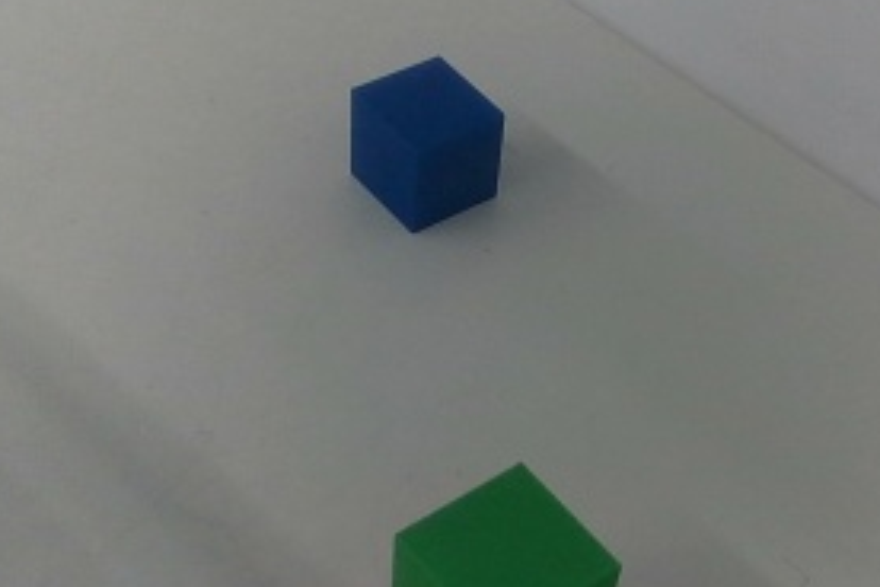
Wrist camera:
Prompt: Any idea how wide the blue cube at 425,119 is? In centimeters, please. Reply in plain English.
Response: The real width of the blue cube at 425,119 is roughly 7.4 cm.

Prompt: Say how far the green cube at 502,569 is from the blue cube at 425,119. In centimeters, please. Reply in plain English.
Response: The blue cube at 425,119 lies at a distance from the green cube at 502,569 of about 27.5 cm.

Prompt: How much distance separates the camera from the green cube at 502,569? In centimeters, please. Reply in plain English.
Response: Looking through the camera, the green cube at 502,569 is about 42.6 cm away.

